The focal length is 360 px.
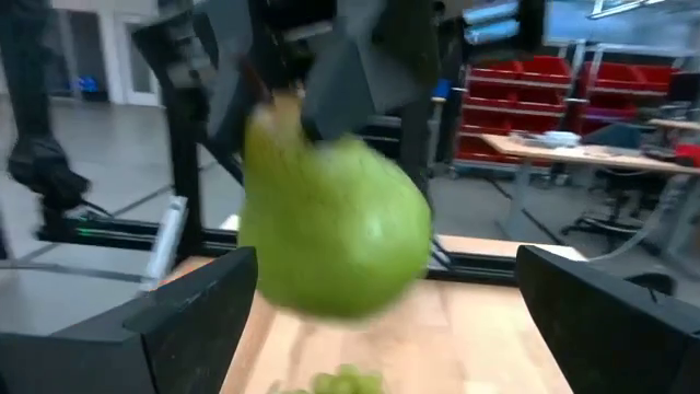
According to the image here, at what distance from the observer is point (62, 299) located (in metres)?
1.743

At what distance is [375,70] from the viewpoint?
5.03 inches

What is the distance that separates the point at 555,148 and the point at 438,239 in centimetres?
214.2

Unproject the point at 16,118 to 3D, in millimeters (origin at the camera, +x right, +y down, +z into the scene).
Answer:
(-530, -127, 554)

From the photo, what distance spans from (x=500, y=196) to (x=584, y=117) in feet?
4.554

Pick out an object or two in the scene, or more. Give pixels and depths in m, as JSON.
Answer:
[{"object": "pear", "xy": [334, 223], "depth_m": 0.109}]

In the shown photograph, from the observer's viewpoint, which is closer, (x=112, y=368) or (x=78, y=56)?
(x=112, y=368)

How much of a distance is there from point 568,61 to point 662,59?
102.4cm

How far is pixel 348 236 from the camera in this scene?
10.9 centimetres

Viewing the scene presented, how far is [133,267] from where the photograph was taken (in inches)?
80.61

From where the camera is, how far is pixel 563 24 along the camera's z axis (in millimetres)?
4319

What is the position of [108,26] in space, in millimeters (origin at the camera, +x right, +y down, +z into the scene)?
(-3541, -2508, 5095)

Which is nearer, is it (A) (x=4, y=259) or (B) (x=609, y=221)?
(A) (x=4, y=259)

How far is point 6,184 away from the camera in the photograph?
3.025m

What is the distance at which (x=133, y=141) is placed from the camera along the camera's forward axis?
474.9 centimetres

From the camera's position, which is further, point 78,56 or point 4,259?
point 78,56

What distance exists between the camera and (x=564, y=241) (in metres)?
2.817

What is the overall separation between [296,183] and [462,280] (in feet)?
1.749
